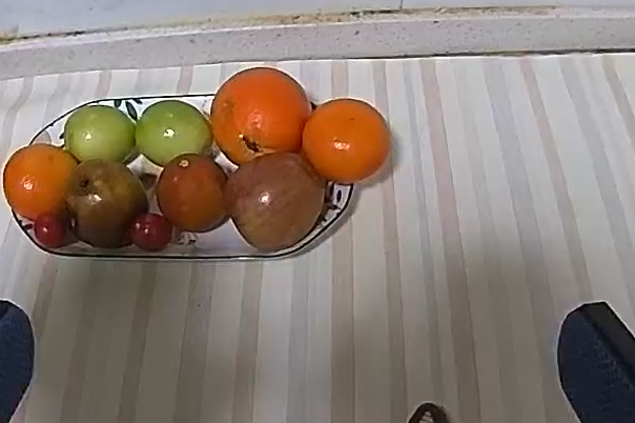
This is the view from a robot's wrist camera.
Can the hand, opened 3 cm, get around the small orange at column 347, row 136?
No.
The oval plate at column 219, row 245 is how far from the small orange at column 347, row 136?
12.3 cm.
